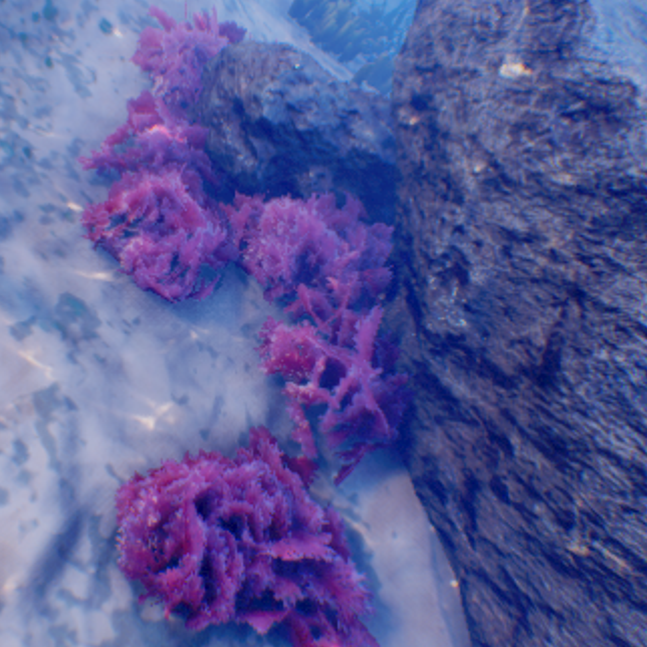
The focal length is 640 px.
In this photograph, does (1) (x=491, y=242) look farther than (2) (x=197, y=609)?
Yes

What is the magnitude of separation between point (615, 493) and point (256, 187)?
3963mm

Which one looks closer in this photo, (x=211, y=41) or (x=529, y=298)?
(x=529, y=298)

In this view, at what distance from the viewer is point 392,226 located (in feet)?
23.3

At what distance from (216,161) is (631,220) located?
3.75 m

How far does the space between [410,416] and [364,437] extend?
17.4 inches

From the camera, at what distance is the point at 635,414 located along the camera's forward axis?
4279mm

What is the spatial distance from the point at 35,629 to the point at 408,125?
16.4ft

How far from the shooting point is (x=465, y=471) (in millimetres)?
5341

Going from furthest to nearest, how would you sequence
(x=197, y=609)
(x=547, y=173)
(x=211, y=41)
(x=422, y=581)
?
(x=211, y=41)
(x=422, y=581)
(x=547, y=173)
(x=197, y=609)

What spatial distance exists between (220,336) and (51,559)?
91.2 inches

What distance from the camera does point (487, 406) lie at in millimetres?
5077

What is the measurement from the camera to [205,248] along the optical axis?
5.44m

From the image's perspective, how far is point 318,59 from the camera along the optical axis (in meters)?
10.1

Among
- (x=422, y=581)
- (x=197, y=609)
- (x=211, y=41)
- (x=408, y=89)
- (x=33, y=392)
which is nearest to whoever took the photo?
(x=197, y=609)

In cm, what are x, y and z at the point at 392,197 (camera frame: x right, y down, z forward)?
(66, -130, 671)

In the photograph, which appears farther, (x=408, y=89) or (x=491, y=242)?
(x=408, y=89)

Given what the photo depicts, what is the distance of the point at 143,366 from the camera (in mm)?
4966

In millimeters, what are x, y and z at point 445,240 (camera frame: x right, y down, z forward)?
(928, -681, 5323)

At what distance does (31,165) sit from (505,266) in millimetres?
4109

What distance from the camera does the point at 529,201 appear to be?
489 centimetres

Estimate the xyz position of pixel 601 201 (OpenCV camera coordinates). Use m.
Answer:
(1.80, -0.82, 4.57)

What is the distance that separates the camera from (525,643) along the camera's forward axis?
16.2ft
